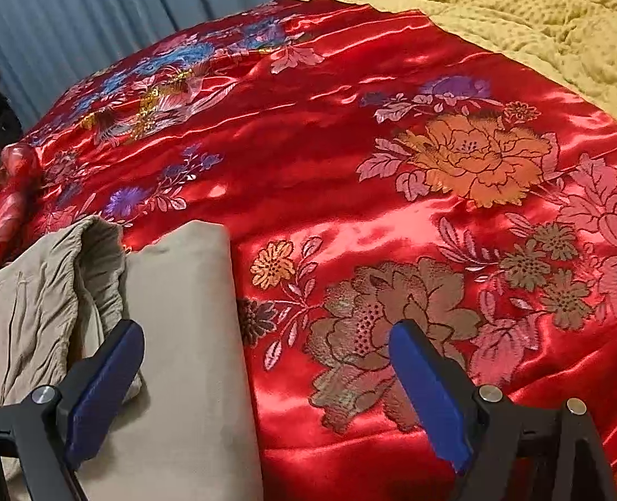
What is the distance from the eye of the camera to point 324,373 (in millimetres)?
155

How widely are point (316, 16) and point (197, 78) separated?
12.93 inches

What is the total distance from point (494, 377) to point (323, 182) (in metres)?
0.176

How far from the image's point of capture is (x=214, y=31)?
0.960 m

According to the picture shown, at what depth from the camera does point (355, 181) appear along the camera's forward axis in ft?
0.788

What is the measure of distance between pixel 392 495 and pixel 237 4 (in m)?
2.338

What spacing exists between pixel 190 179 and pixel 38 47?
2.481 meters

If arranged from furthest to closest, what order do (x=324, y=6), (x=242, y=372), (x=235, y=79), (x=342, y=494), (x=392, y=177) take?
(x=324, y=6) → (x=235, y=79) → (x=392, y=177) → (x=242, y=372) → (x=342, y=494)

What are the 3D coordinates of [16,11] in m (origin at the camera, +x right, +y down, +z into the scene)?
(-1.944, -1.635, 1.217)

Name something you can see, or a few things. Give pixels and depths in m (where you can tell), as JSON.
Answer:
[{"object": "yellow blanket", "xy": [536, 5]}, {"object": "red satin floral bedspread", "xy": [370, 182], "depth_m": 0.235}]

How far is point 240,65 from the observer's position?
20.92 inches

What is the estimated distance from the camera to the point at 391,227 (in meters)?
0.204

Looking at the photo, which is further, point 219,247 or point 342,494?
point 219,247

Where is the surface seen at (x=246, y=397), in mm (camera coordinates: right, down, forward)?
(-28, 71, 150)

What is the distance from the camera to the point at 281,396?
153mm

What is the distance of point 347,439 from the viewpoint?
12.9cm

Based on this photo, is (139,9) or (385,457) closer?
(385,457)

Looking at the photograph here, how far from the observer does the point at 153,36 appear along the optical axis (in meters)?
1.764
